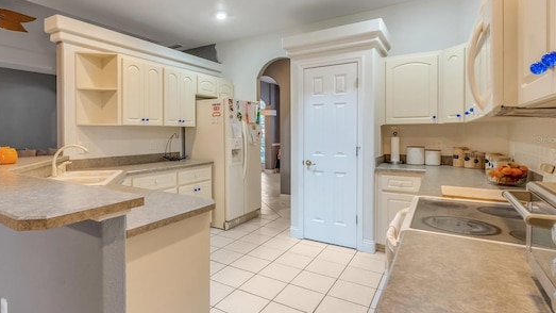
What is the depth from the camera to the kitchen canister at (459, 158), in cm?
316.8
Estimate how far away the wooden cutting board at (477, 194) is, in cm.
178.9
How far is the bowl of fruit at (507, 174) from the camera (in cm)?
201.8
